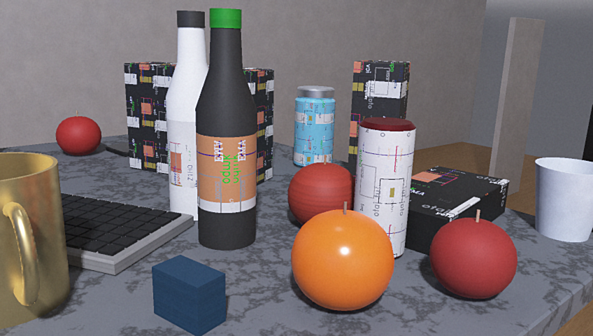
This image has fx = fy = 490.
Estimate the extra distance from the camera to the jar seen at (314, 124) compared with pixel (248, 157). No need to be exact. Write numbers in words.
Answer: two hundred ninety-three millimetres
Tell me the distance from the viewpoint to the block seen at (189, 295). No need to be exact. Write numbers in words.
Answer: three hundred forty-four millimetres
Quick one: the bottle seen at (226, 141) or pixel (281, 184), which is farther out from the camera?
Answer: pixel (281, 184)
How far is pixel (479, 271) from where the picture was taken? No need to be exact. Write numbers in words.
Answer: three hundred eighty-one millimetres
what is distance of the cup seen at (563, 198) to the camera
No need to be exact. Write numbers in words.
Answer: five hundred twenty-two millimetres
Quick one: depth of pixel (412, 183)? No need to be exact. Write numbers in words.
Answer: five hundred eighty-five millimetres
What's the as-the-crow-flies distance from the bottle seen at (226, 141) to the cup seen at (563, 198)? No need to be exact. Write numbers in words.
Answer: three hundred sixty-two millimetres
